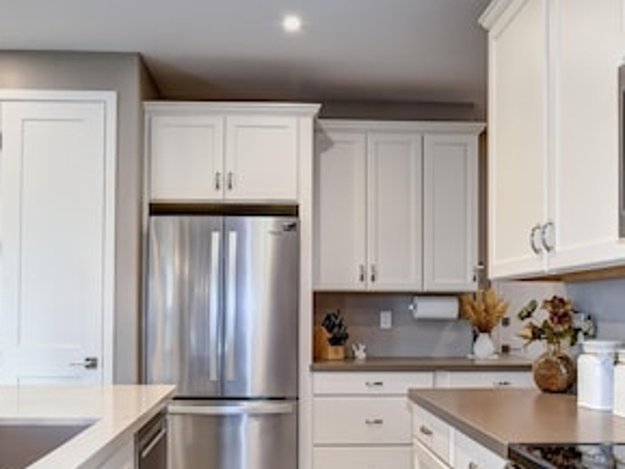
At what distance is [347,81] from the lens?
4.21 m

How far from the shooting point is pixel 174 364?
3620 mm

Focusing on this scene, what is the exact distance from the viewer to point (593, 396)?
196 centimetres

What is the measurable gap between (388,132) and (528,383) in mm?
1800

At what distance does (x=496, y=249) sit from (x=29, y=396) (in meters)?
1.76

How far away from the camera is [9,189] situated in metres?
3.57

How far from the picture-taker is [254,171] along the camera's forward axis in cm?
391

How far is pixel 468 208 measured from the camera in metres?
4.22

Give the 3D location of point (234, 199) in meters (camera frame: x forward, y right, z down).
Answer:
(3.89, -0.47, -0.20)

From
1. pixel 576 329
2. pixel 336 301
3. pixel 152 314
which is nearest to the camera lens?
pixel 576 329

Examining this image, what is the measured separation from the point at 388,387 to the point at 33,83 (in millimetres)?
2693

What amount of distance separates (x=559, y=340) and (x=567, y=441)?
2.87 ft

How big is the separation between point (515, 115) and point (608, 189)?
683mm

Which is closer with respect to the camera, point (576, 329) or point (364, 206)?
point (576, 329)

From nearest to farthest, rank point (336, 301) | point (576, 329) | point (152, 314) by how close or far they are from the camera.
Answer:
point (576, 329), point (152, 314), point (336, 301)

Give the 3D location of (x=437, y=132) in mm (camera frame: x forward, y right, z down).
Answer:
(4254, 807, -645)

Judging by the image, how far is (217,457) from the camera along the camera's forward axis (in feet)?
11.8

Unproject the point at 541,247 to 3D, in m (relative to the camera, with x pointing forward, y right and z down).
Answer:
(2.04, 0.72, 0.05)

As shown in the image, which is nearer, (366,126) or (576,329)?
(576,329)

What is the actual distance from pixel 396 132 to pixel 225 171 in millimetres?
1164

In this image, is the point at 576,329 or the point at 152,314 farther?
the point at 152,314

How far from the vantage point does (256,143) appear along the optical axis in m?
3.93

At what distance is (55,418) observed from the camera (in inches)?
68.3
